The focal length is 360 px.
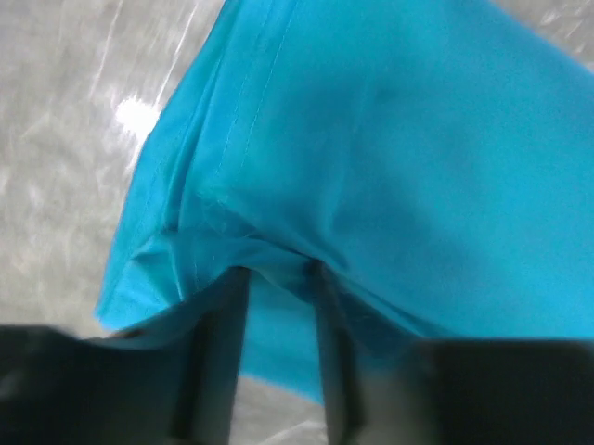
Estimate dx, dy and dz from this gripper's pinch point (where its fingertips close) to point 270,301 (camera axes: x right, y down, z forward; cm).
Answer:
(-0.5, 1.6, 1.0)

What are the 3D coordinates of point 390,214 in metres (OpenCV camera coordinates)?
(0.039, -0.004, 0.150)

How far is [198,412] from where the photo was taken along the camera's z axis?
89mm

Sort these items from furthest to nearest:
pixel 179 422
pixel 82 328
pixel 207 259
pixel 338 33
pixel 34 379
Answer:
pixel 82 328 > pixel 207 259 > pixel 338 33 > pixel 179 422 > pixel 34 379

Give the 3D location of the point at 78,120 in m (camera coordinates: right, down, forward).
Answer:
(-0.085, -0.041, 0.140)

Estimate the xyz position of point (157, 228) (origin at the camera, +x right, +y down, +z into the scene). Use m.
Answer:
(-0.056, 0.001, 0.148)

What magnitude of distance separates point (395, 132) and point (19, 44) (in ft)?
0.461

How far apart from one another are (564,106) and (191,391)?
157mm

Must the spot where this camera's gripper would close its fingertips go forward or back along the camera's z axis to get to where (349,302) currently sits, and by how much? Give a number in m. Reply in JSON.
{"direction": "back", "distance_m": 0.047}

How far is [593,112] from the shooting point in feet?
0.439

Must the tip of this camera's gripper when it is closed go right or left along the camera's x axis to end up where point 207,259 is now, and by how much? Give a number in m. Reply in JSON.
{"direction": "left", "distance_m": 0.030}

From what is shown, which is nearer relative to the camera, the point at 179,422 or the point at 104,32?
the point at 179,422

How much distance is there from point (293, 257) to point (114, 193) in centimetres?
8.1

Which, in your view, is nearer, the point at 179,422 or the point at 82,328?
the point at 179,422

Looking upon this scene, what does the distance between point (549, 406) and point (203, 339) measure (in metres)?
0.078

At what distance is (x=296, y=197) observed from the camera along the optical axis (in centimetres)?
14.6

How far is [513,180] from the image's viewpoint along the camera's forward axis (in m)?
0.144

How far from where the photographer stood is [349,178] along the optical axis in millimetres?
145

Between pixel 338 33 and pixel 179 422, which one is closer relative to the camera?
pixel 179 422

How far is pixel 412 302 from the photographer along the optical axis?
0.164 m

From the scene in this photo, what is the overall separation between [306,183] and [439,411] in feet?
0.366

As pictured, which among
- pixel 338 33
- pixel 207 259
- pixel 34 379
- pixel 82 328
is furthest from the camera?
pixel 82 328

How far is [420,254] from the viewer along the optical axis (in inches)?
6.16

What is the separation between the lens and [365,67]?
12.8cm

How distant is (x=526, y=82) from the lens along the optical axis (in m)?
0.130

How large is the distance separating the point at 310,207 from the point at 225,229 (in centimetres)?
3.6

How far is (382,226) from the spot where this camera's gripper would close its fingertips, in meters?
0.046
